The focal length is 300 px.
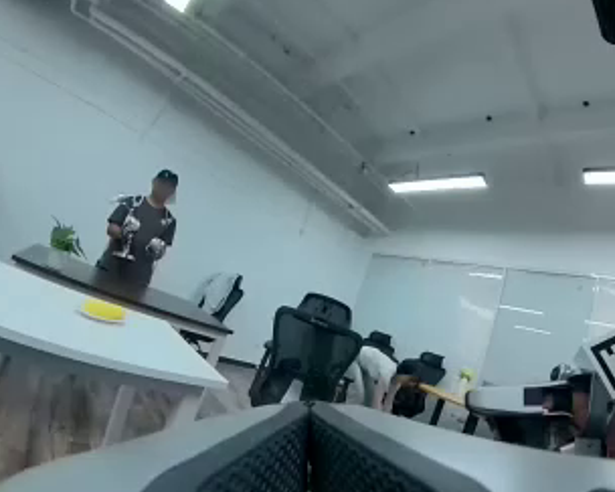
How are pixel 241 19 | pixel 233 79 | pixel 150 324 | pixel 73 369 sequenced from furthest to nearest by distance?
pixel 233 79, pixel 241 19, pixel 150 324, pixel 73 369

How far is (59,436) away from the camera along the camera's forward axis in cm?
109.0

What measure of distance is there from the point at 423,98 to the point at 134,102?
338.4 centimetres

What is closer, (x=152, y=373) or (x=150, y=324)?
(x=152, y=373)

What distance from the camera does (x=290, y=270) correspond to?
173.29 inches

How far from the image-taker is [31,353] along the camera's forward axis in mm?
474

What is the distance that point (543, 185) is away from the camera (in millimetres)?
3447

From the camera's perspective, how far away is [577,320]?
259.1 centimetres

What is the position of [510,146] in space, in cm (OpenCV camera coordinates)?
(251.4, -123.2, 329.5)

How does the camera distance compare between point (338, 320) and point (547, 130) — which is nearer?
point (338, 320)

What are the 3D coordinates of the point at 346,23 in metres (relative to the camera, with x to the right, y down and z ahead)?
(0.416, -2.336, 2.784)

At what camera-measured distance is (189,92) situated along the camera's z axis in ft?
10.04

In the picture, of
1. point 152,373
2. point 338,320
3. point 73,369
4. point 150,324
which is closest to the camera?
point 73,369

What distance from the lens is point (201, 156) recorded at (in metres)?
3.56

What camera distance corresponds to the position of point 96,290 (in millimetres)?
1293

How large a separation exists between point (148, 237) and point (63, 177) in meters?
1.54

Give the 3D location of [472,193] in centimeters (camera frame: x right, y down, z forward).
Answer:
(245.7, -78.9, 421.7)

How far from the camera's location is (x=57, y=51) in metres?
2.42

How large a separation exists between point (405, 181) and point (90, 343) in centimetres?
360.5

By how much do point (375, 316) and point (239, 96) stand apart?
368.2 centimetres

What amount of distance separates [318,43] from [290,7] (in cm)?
53.1

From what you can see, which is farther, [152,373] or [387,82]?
[387,82]

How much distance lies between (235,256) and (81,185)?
6.522 feet
